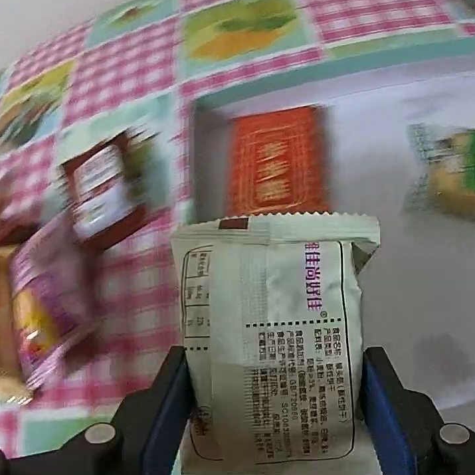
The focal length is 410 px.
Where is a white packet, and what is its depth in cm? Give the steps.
Location: (270, 294)
Endpoints: (186, 357), (362, 349)
Span in the image = sqrt((362 - 186)^2 + (357 - 349)^2) = 176 px
True span ≈ 4.9 cm
Depth = focal length * true span / span in the image = 410 * 4.9 / 176 = 11.4 cm
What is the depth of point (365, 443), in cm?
10.8
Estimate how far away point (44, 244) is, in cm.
23.3
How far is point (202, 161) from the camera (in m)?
0.251
